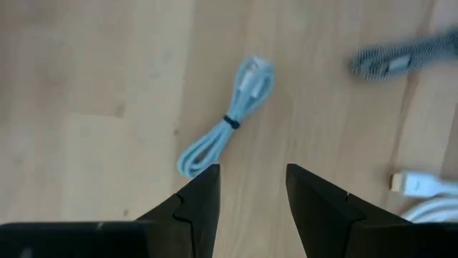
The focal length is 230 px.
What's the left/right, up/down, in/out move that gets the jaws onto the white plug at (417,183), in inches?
right 5.7, down 2.0, forward 2.7
